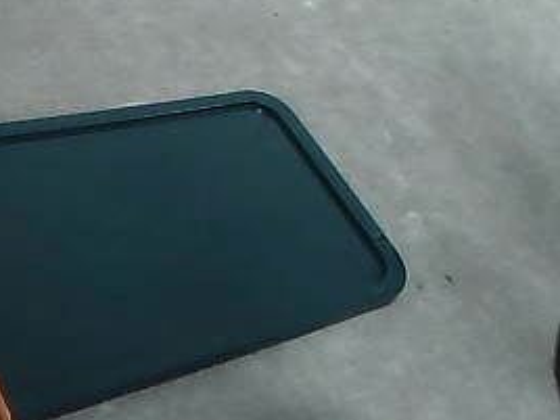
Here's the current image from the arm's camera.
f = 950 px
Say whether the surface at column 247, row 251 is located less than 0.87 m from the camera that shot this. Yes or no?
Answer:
Yes
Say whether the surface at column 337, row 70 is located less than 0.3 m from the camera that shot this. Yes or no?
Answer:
No
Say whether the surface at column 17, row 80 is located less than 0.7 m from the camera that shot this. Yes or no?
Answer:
Yes
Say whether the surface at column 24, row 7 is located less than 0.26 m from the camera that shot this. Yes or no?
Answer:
No
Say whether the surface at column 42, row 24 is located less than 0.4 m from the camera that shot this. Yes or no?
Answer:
No
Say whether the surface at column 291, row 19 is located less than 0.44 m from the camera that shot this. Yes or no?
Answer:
No
